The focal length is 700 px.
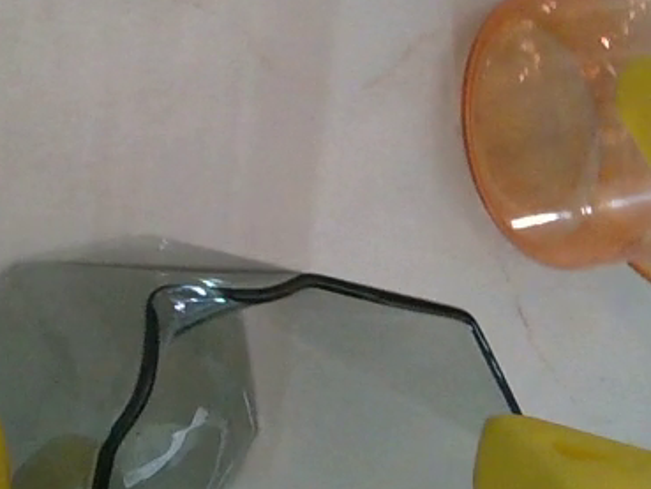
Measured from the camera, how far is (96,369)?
16.2 cm

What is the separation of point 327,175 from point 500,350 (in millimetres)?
99

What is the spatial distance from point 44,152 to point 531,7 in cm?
19.2

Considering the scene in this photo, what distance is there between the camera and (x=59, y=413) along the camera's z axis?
159 mm

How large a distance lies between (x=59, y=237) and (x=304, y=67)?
0.090 meters

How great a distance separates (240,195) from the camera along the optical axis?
0.641 feet

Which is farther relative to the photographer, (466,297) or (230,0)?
(466,297)

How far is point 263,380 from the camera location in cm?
20.6

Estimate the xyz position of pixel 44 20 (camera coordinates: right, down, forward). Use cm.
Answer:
(-6.9, -5.5, 16.0)

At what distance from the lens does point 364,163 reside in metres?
0.223

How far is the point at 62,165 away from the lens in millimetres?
164

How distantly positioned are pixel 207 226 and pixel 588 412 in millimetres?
188

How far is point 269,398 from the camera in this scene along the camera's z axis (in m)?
0.208

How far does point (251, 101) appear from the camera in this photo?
0.646 ft

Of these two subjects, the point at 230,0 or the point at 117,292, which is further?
the point at 230,0

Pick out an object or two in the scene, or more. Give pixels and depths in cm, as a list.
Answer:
- smoky grey jug [73,369]: 16.1 cm
- orange jug [549,140]: 26.8 cm

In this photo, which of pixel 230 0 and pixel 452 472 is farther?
pixel 452 472

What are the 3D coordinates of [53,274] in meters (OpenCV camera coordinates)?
(-0.066, 0.007, 0.162)
